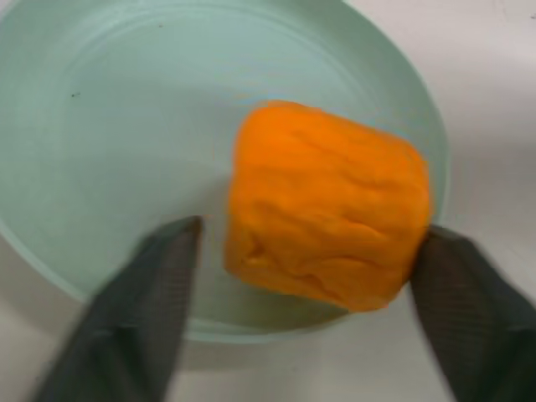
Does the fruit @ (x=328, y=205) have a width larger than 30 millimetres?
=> Yep.
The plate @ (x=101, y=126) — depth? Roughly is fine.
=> 144 millimetres, roughly.
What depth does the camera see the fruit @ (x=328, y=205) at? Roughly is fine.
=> The depth is 82 millimetres.
